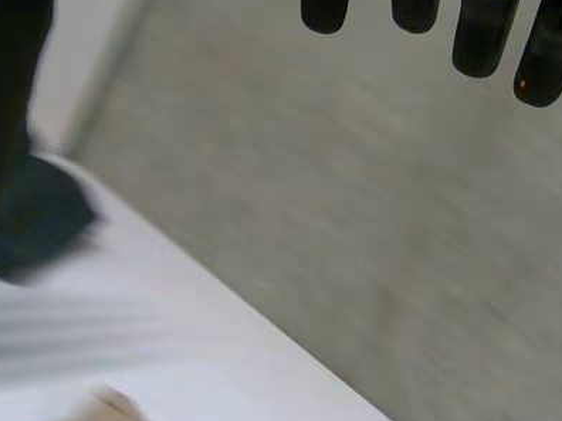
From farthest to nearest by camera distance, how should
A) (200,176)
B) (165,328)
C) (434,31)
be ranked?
(200,176)
(434,31)
(165,328)

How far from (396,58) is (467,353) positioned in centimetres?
35.5

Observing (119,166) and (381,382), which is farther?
(119,166)

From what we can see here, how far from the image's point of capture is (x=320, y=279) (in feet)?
2.271

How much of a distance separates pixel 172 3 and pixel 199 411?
666 millimetres

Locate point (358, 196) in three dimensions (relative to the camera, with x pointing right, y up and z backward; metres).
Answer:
(0.094, 0.017, -0.680)

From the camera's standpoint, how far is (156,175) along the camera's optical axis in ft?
2.807

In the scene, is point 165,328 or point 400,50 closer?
point 165,328

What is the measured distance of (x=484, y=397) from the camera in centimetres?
57.5

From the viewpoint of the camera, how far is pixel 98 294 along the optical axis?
21.08 inches

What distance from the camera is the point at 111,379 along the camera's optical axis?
1.372 ft

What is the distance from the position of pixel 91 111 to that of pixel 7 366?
0.642 m

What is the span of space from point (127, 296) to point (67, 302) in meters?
0.080

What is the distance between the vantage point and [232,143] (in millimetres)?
789

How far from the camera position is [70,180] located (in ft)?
2.029

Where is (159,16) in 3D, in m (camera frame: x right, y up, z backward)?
(-0.190, 0.305, -0.896)

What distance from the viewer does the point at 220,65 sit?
2.685 ft

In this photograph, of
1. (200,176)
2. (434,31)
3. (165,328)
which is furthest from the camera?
(200,176)

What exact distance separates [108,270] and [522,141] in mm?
463

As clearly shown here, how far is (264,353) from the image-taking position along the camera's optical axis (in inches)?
23.93

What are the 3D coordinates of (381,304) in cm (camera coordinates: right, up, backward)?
(11.7, -11.0, -64.7)

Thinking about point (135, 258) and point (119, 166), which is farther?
point (119, 166)

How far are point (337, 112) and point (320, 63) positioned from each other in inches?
2.93
